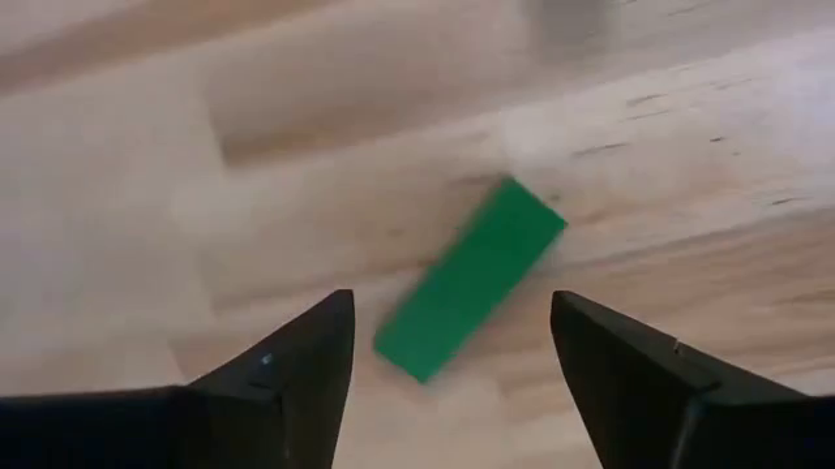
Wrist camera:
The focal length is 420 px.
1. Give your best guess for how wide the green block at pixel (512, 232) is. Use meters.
About 0.026 m
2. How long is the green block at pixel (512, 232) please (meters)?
About 0.079 m
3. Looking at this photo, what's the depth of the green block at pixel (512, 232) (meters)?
About 0.146 m
